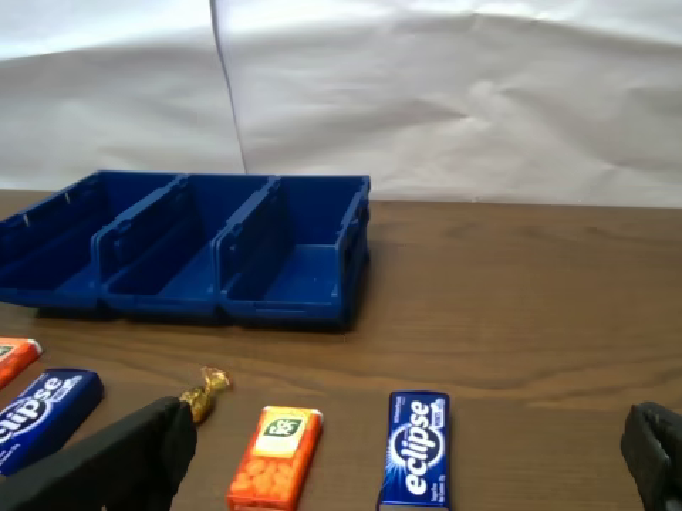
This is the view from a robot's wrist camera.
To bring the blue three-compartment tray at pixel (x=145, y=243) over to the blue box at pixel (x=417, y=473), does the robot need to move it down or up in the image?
down
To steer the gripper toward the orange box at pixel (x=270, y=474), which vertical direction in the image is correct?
down
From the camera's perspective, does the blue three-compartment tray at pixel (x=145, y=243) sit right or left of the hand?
left
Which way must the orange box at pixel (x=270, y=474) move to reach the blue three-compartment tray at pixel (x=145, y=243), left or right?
left
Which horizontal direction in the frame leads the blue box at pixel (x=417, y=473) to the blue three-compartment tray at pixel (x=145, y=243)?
left
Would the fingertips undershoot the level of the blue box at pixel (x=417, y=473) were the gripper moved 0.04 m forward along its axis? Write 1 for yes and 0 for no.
1
